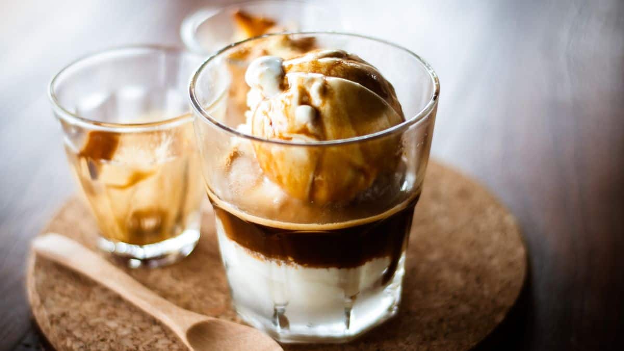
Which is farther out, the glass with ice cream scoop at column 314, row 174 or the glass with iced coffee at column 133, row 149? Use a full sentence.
Of the two, the glass with ice cream scoop at column 314, row 174 and the glass with iced coffee at column 133, row 149, the farther is the glass with iced coffee.

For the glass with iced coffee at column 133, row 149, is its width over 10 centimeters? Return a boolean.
False

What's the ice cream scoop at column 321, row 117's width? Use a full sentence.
In reality, the ice cream scoop at column 321, row 117 is 5.4 centimeters wide.

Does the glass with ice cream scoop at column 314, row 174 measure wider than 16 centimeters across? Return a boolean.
False

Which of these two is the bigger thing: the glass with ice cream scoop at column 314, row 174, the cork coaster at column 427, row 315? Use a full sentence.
In actual size, the bigger of the cork coaster at column 427, row 315 and the glass with ice cream scoop at column 314, row 174 is the cork coaster.

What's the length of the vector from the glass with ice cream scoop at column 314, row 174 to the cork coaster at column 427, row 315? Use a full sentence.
The direct distance between the glass with ice cream scoop at column 314, row 174 and the cork coaster at column 427, row 315 works out to 8.8 centimeters.

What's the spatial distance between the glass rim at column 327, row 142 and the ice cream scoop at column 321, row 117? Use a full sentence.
The straight-line distance between the glass rim at column 327, row 142 and the ice cream scoop at column 321, row 117 is 1.5 centimeters.

